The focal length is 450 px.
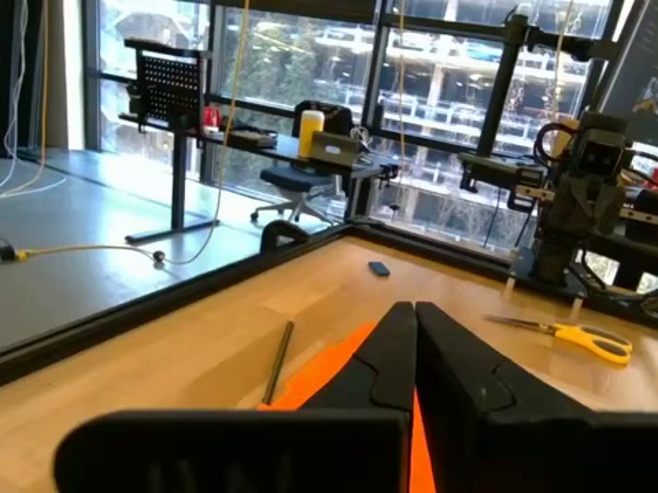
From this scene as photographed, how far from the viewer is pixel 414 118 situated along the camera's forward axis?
3411mm

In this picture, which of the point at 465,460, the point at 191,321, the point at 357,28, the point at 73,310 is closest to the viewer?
the point at 465,460

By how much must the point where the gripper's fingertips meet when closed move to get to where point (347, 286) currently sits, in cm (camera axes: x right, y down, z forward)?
(0.6, 3.6, 51.3)

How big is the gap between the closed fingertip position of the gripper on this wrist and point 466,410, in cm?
4.7

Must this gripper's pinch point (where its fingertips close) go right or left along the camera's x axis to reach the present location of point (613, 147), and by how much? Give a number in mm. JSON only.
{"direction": "right", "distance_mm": 326}

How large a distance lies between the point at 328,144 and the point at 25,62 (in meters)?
3.465

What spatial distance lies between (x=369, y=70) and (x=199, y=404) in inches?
135.36

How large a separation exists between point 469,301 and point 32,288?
2.219 meters

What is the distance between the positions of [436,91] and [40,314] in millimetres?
2829

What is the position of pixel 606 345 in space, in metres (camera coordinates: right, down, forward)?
(0.360, 0.129, 0.539)

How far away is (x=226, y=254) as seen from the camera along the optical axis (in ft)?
9.836

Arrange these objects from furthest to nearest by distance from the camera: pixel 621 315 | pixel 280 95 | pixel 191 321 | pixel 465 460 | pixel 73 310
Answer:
pixel 280 95
pixel 73 310
pixel 621 315
pixel 191 321
pixel 465 460

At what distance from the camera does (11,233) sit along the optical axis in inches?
108.23

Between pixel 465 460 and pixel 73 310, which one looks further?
pixel 73 310

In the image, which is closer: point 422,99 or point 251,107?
point 422,99

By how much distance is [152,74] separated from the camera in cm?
246.5

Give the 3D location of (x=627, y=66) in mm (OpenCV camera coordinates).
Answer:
(614, -372, 854)

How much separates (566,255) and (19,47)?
4.748m

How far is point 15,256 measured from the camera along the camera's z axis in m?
2.459

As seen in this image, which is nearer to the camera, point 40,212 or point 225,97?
point 40,212

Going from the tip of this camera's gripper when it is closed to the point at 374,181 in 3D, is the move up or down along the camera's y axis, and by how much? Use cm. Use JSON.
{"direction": "up", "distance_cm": 36.4}

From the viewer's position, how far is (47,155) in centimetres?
452.8

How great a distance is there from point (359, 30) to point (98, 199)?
94.03 inches

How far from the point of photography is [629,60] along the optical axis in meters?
0.852

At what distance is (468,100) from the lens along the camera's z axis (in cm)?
321.2

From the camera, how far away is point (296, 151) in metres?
2.256

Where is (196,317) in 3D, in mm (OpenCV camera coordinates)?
(-139, 76, 487)
